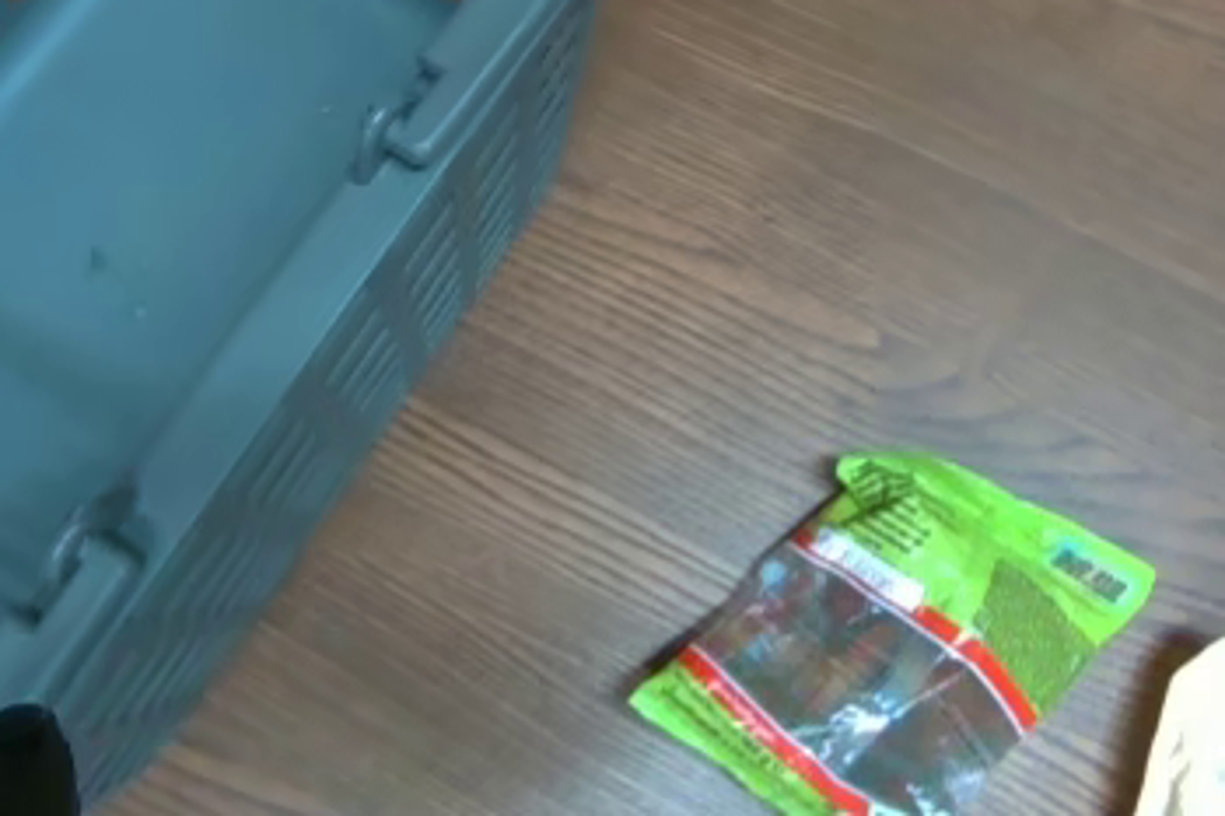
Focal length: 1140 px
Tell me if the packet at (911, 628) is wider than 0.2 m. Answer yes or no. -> No.
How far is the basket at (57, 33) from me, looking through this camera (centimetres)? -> Its depth is about 51 cm.
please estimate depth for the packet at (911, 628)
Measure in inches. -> Approximately 17 in.
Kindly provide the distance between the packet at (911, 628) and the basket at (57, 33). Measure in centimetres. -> Somewhere around 45 cm.
